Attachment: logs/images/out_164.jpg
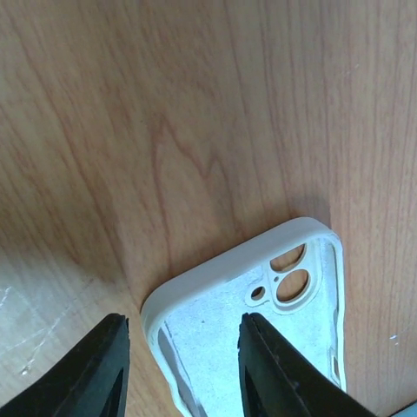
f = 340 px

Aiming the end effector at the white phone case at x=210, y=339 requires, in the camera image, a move down.
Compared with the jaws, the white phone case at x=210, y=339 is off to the right.
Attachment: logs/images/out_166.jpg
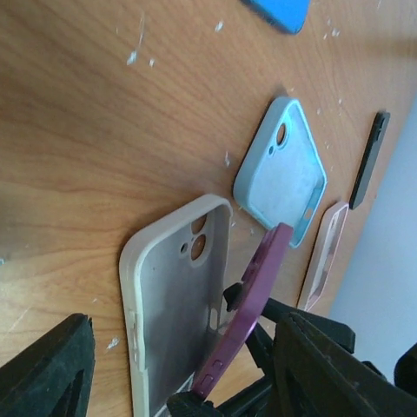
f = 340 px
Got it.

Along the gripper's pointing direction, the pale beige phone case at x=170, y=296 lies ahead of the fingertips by 7.6cm.
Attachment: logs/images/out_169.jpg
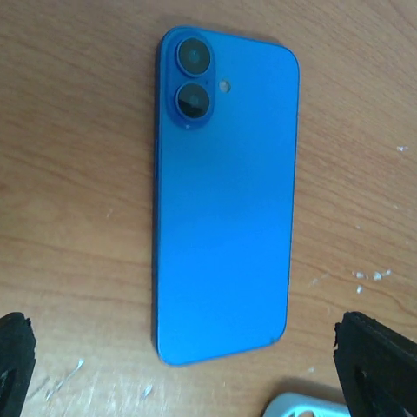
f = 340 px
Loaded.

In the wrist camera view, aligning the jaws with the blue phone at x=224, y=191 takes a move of 1.8cm right and 1.5cm up.
